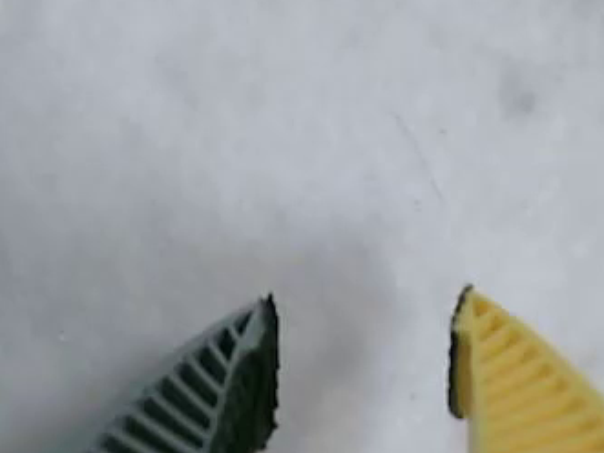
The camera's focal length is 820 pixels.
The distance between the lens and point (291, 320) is fifteen centimetres.
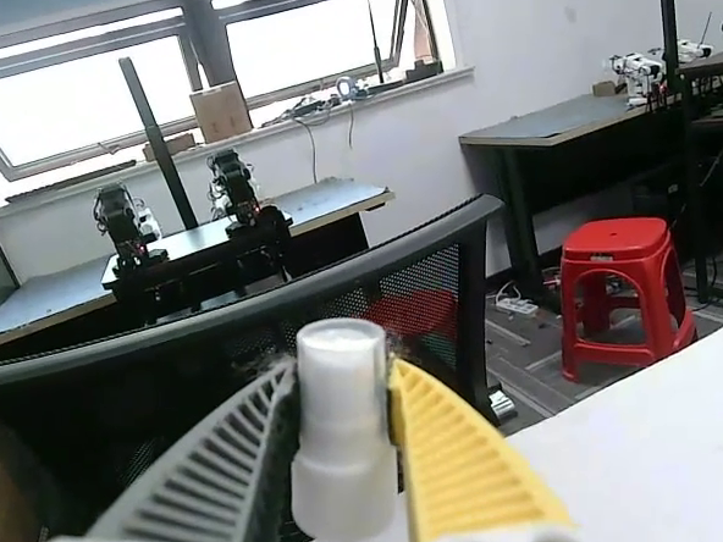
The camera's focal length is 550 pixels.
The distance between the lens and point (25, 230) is two hundred fourteen centimetres.
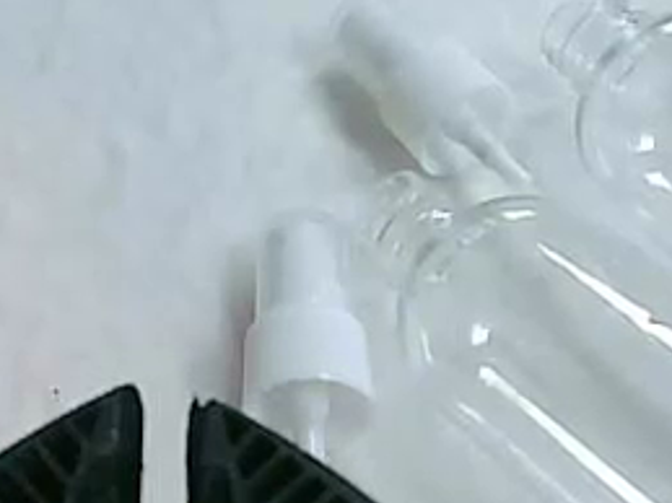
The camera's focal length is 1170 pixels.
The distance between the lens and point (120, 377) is twenty-three centimetres.
